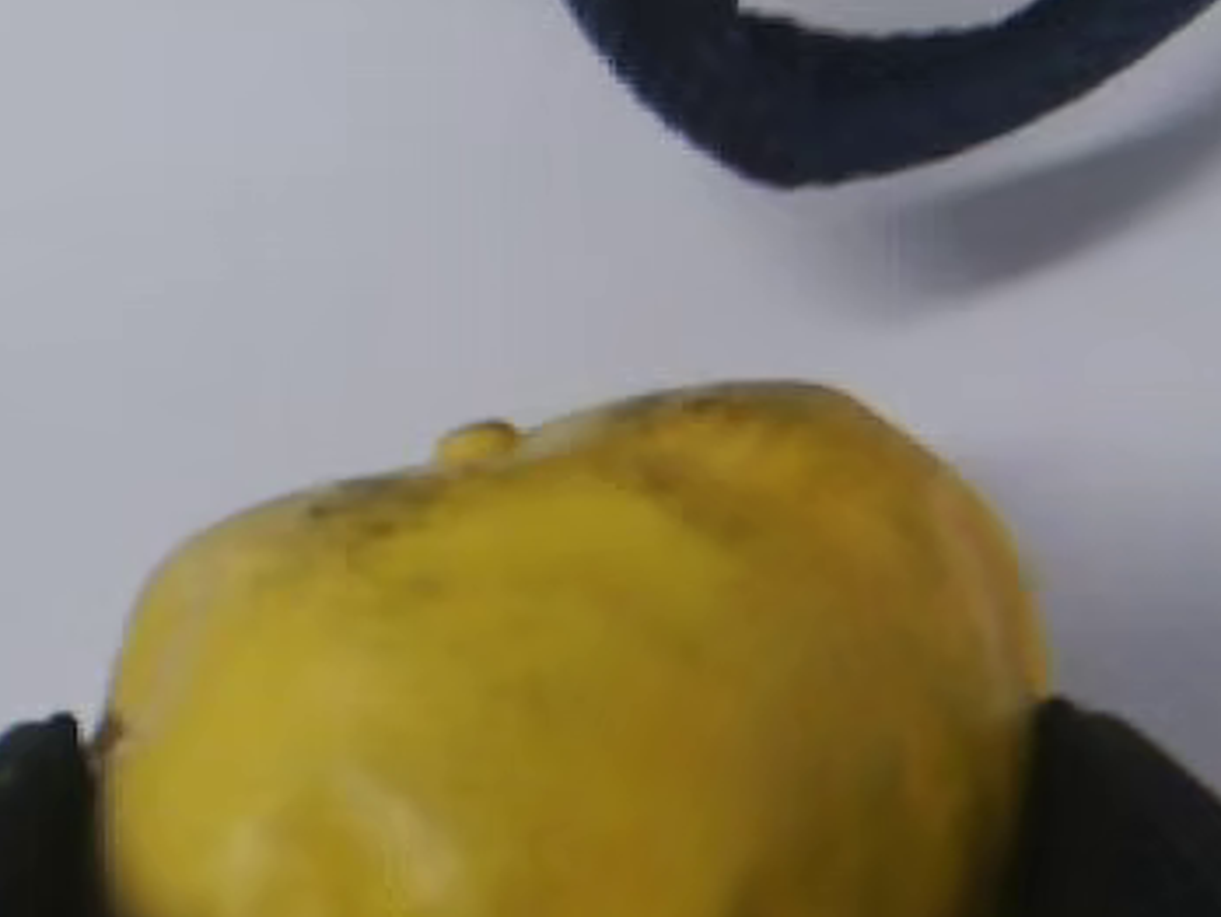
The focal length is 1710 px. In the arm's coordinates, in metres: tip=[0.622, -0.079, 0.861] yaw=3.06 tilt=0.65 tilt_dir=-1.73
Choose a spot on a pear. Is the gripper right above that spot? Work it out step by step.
Pear: at (554, 820)
Where the gripper would land: (561, 832)
Offset right in the image ≈ -0.003 m
Offset up in the image ≈ 0.000 m
Image right, in the arm's axes = (cos(yaw), sin(yaw)) = (cos(3.06), sin(3.06)) = (-0.997, 0.082)
Image up, in the arm's axes = (-sin(yaw), cos(yaw)) = (-0.082, -0.997)
Move = offset right · image right + offset up · image up = -0.003 · (-0.997, 0.082) + 0.000 · (-0.082, -0.997) = (0.003, 0.000) m
Target = tip + move = (0.622, -0.079) + (0.003, 0.000) = (0.625, -0.079) m
Length of the move = √(0.003² + 0.000²) = 0.003 m
Lined up (within 0.02 m)? 0.003 < 0.02, so yes
